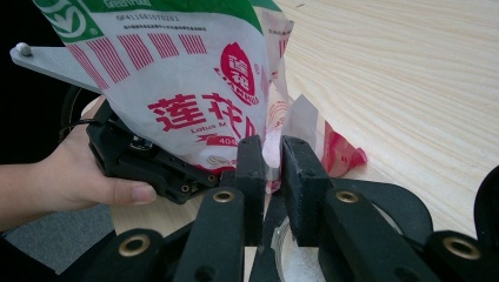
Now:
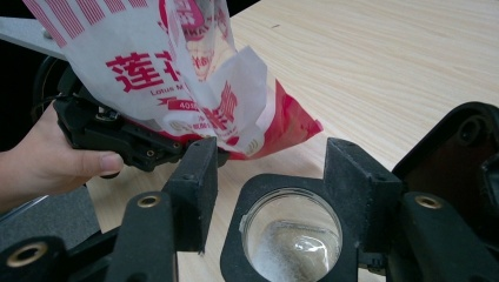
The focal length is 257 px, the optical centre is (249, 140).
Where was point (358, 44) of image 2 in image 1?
[398, 19]
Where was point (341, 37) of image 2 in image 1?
[377, 12]
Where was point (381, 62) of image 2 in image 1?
[429, 39]
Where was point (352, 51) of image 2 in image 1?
[391, 27]
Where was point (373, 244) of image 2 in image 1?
on the gripper
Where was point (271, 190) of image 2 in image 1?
hidden
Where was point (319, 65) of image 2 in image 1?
[352, 45]
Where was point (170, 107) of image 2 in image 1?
moved
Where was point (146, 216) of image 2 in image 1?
on the gripper
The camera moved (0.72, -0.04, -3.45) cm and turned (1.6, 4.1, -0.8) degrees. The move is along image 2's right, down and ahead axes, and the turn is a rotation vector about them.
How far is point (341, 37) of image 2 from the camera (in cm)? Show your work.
Match in image 1: (377, 12)
Lens distortion: small
With the camera's turn undone = (377, 12) rotated by (-1.6, -4.1, 0.8) degrees = (355, 26)
Disparity in x = 355 - 341 = 14 px
Pixels from centre = 355 - 249 = 106 px
Depth = (focal length * move right - pixels from centre * move ahead) / disparity = (257 * 0.72 - 106 * (-3.45)) / 14 = (185.04 - (-365.7)) / 14 = 550.74 / 14 = 39.3 cm
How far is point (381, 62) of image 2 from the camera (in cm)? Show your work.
Match in image 1: (429, 39)
Lens distortion: small
With the camera's turn undone = (429, 39) rotated by (-1.6, -4.1, 0.8) degrees = (402, 54)
Disparity in x = 402 - 381 = 21 px
Pixels from centre = 402 - 249 = 153 px
Depth = (focal length * move right - pixels from centre * move ahead) / disparity = (257 * 0.72 - 153 * (-3.45)) / 21 = (185.04 - (-527.85)) / 21 = 712.89 / 21 = 33.9 cm
